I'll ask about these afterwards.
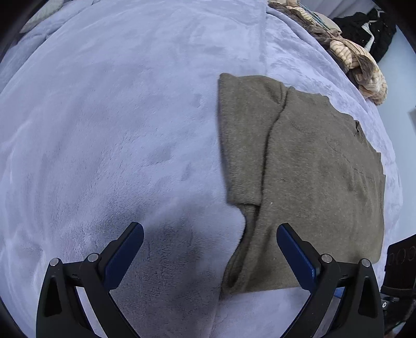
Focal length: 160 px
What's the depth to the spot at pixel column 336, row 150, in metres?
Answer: approximately 0.183 m
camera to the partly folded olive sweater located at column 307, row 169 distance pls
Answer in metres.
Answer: approximately 0.159 m
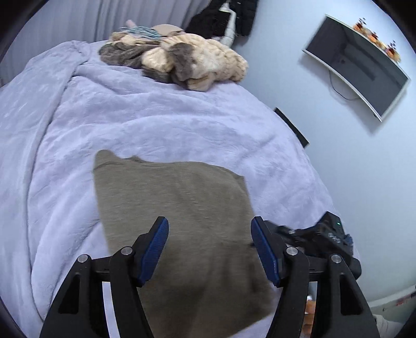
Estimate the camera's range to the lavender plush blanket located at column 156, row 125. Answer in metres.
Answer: approximately 0.297 m
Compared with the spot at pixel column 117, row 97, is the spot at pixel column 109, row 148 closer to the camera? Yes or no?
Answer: yes
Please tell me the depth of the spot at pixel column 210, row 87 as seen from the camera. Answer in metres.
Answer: approximately 0.509 m
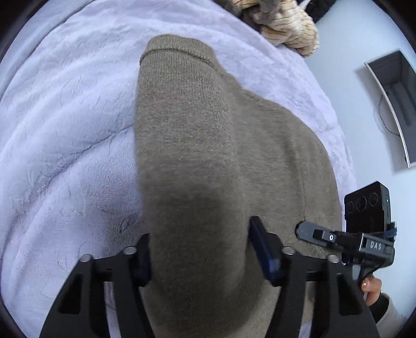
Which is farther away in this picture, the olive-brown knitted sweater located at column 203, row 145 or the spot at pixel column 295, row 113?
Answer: the spot at pixel column 295, row 113
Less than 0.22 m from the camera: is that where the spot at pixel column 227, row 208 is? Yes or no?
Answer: yes
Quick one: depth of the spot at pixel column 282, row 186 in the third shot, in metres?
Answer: approximately 0.147 m
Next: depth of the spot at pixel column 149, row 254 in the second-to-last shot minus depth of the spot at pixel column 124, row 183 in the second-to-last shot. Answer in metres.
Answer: approximately -0.127 m
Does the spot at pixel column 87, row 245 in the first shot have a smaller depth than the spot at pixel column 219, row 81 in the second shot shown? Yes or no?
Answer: yes
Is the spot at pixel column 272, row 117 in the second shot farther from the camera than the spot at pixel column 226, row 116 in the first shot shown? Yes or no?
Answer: yes
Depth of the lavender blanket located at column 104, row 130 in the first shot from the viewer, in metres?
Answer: approximately 0.124 m
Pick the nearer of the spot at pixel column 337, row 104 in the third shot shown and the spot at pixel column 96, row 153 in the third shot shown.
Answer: the spot at pixel column 96, row 153 in the third shot shown
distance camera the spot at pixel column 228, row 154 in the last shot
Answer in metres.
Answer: approximately 0.101 m
